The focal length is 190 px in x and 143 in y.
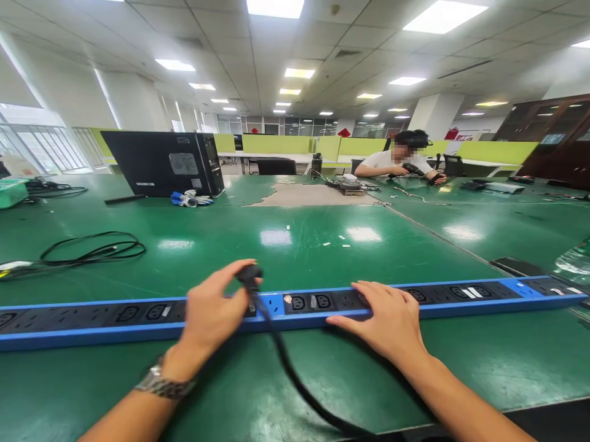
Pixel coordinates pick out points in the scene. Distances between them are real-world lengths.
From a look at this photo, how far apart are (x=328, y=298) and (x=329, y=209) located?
595 mm

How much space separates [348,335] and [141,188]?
3.892 ft

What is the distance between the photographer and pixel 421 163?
1.583 metres

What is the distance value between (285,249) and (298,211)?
1.064ft

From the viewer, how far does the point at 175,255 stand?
1.615ft

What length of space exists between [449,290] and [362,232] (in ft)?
1.062

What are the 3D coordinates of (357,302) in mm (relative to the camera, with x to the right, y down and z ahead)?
(104, 180, 317)

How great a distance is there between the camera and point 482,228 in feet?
2.479

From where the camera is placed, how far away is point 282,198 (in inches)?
39.22

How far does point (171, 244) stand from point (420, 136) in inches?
73.40

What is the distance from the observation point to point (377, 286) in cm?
32.9

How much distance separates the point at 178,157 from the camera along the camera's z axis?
86.4cm

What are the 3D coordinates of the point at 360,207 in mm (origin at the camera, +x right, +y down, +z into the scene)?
(304, -84, 911)

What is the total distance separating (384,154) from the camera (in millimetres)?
1732

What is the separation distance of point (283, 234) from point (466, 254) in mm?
532

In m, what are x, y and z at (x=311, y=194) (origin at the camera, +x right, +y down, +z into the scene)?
(0.086, -0.188, 1.059)

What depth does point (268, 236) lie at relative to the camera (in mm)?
602

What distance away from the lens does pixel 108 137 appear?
784 mm
